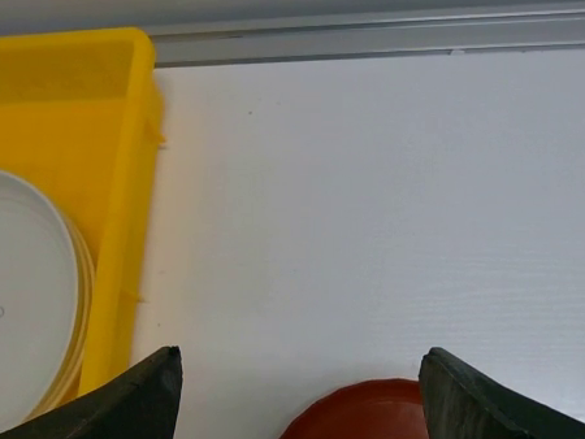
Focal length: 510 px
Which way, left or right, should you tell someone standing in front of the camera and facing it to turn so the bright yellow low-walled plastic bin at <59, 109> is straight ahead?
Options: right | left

right

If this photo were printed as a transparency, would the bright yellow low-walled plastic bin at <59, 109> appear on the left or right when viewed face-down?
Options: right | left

right

